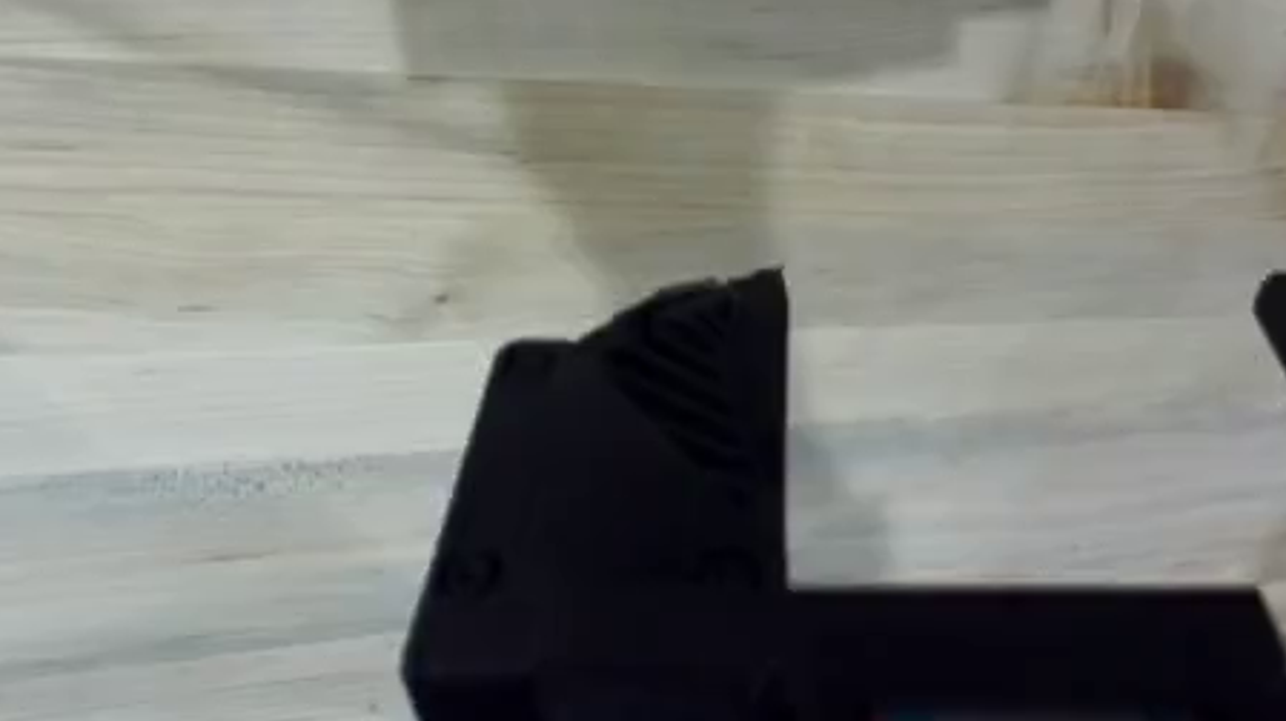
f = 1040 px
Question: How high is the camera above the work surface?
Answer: The lens's height over the work surface is 28.5 centimeters.

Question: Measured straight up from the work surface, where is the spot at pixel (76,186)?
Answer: Measured up from the work surface, the spot at pixel (76,186) is at 0.0 centimeters.

